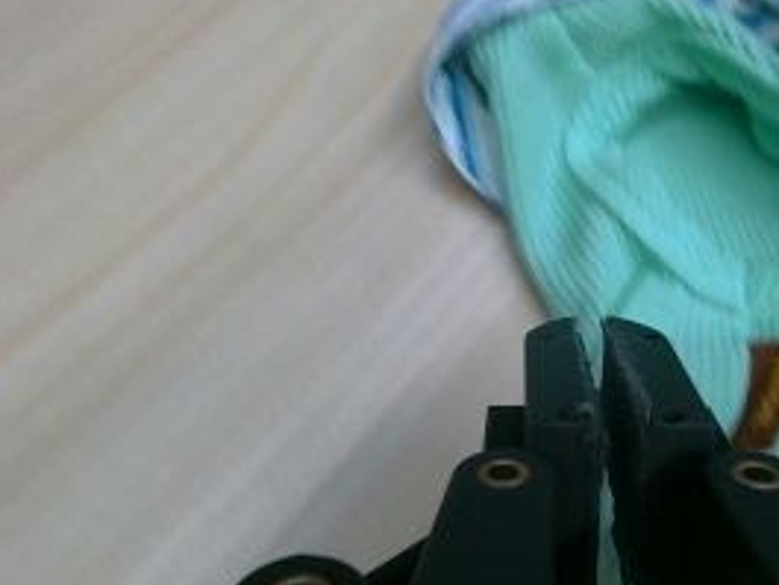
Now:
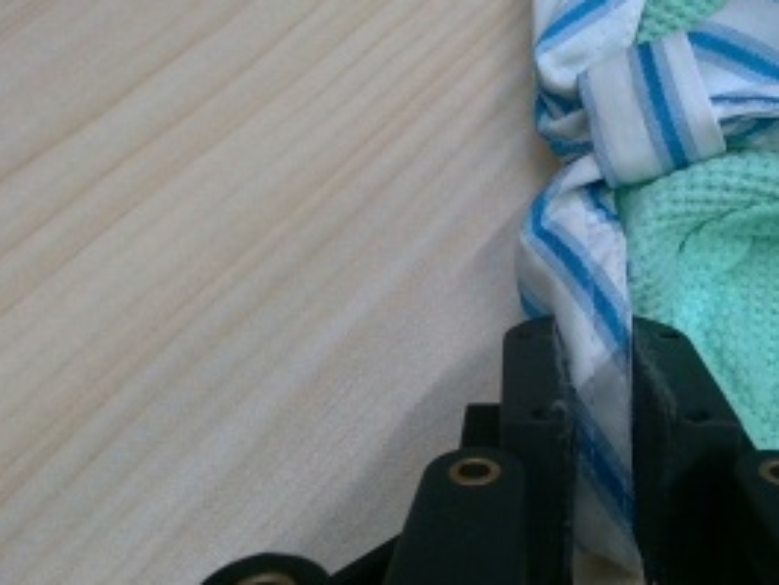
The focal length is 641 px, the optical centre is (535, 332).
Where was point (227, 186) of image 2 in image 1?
[224, 360]
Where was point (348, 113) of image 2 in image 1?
[337, 283]
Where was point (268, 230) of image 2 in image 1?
[266, 405]
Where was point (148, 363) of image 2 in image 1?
[154, 545]
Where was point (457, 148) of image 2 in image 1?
[441, 318]
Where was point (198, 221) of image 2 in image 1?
[197, 397]
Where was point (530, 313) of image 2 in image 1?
hidden
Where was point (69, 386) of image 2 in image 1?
[75, 572]
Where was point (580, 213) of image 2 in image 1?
hidden
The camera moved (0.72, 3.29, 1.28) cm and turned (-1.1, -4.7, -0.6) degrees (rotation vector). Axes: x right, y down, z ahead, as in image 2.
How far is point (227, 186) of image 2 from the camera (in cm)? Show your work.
In image 1: (224, 360)
Lens distortion: small
With the camera's turn undone = (224, 360) rotated by (1.1, 4.7, 0.6) degrees = (287, 344)
Parallax in y = 344 - 186 = 158 px
Pixels from centre = 344 - 332 = 12 px
Depth = (focal length × move down - pixels from centre × move ahead) / parallax = (641 × 3.29 - 12 × 1.28) / 158 = (2108.89 - 15.36) / 158 = 2093.53 / 158 = 13.3 cm
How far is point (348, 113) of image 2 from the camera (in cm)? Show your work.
In image 1: (337, 283)
Lens distortion: small
With the camera's turn undone = (337, 283) rotated by (1.1, 4.7, 0.6) degrees = (394, 270)
Parallax in y = 270 - 113 = 157 px
Pixels from centre = 270 - 332 = -62 px
Depth = (focal length × move down - pixels from centre × move ahead) / parallax = (641 × 3.29 - (-62) × 1.28) / 157 = (2108.89 - (-79.36)) / 157 = 2188.25 / 157 = 13.9 cm
